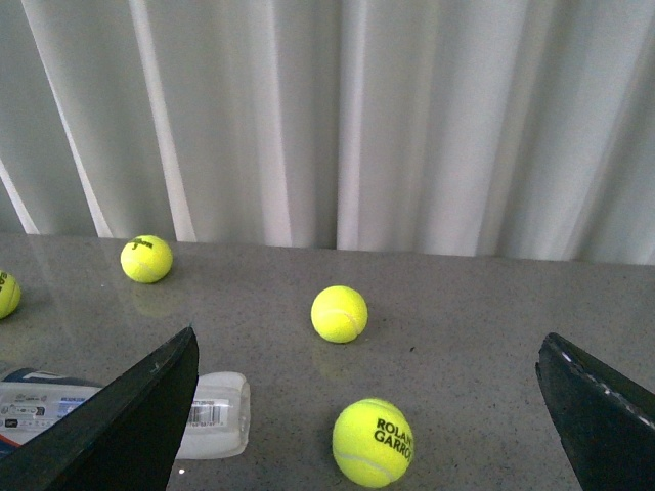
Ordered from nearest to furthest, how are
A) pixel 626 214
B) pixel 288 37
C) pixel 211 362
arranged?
pixel 211 362
pixel 288 37
pixel 626 214

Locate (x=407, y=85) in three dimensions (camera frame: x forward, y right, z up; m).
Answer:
(0.565, 0.111, 0.230)

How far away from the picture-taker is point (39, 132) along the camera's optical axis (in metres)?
0.646

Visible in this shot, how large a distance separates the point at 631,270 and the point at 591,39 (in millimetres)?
362

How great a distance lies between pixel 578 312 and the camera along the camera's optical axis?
553 millimetres

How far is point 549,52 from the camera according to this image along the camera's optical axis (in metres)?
0.542

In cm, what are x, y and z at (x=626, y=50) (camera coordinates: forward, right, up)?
(50.0, 37.0, 24.8)

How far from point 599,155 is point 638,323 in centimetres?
23.6

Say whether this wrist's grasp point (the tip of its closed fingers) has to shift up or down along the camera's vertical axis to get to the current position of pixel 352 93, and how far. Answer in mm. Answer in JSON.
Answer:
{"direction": "up", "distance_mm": 236}

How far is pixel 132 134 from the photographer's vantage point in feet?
2.125

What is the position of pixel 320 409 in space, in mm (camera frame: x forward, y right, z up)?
(412, -7, -161)

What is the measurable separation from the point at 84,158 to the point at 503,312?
0.662 metres

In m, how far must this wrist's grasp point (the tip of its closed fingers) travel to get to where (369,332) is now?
0.424

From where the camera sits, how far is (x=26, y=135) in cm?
64.4

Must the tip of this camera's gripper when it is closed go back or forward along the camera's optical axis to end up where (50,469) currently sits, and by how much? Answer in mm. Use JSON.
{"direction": "back", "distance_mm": 41}

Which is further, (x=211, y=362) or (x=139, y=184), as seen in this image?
(x=139, y=184)

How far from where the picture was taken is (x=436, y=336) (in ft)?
1.674

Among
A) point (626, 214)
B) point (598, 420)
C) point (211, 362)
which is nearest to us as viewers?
point (598, 420)

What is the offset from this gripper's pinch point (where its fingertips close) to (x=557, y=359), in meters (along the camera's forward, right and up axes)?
(-0.009, 0.044, -0.002)

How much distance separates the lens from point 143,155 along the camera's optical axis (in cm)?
66.8

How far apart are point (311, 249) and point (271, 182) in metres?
0.135

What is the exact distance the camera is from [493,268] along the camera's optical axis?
2.131 feet

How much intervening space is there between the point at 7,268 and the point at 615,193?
968mm

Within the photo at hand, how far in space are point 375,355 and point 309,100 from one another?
36.1 centimetres

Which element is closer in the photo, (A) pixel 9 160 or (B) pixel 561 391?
(B) pixel 561 391

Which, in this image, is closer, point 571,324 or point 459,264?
point 571,324

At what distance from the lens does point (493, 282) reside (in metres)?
0.614
